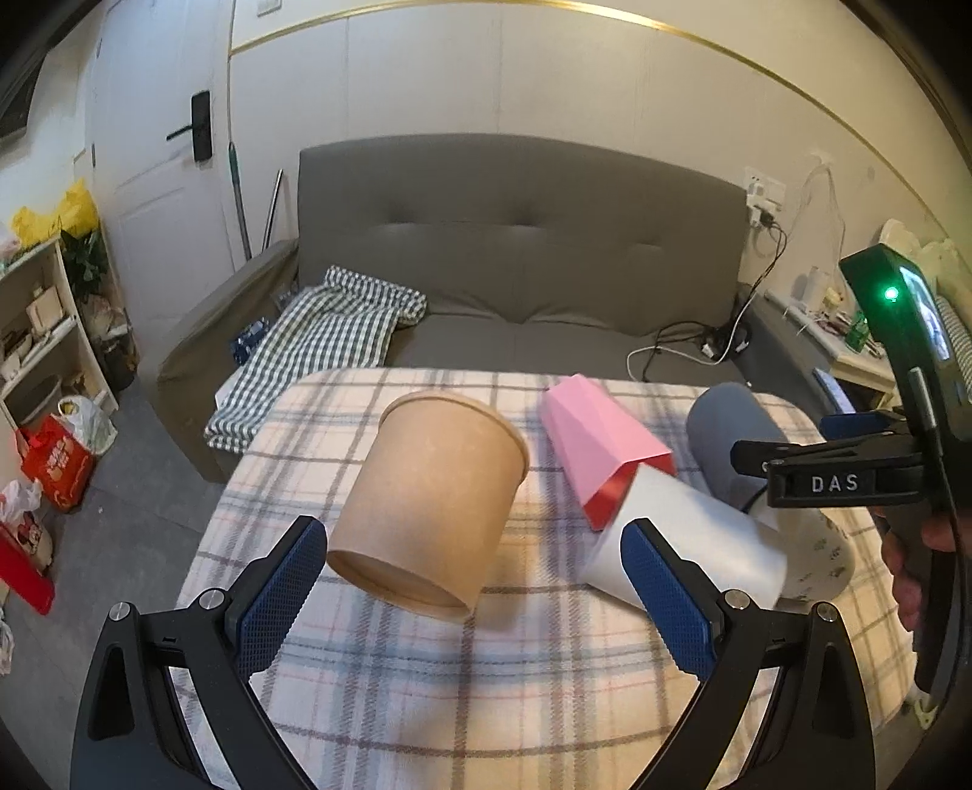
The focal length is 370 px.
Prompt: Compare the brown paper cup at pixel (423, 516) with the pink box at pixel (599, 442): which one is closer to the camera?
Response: brown paper cup

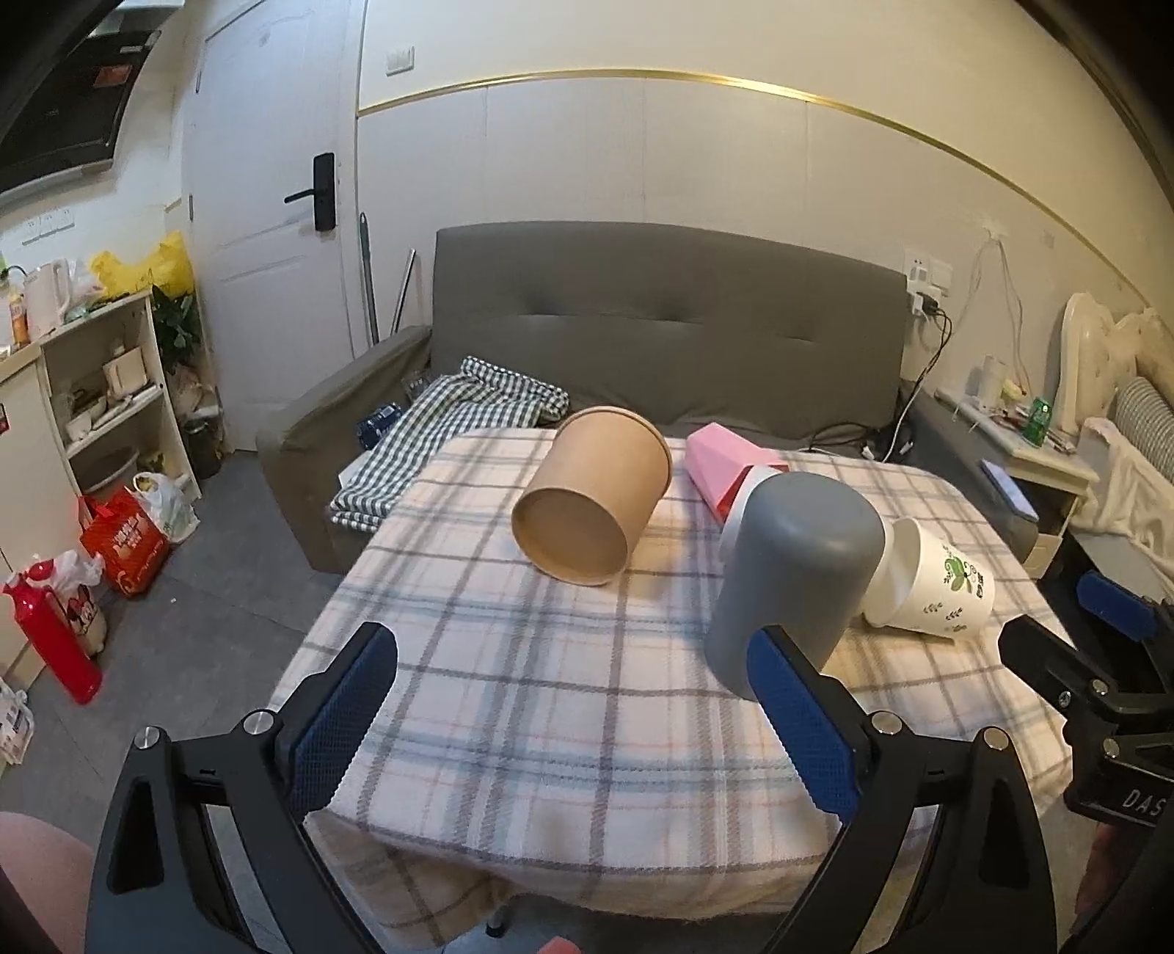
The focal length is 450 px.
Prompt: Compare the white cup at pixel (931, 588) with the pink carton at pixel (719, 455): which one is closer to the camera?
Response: white cup

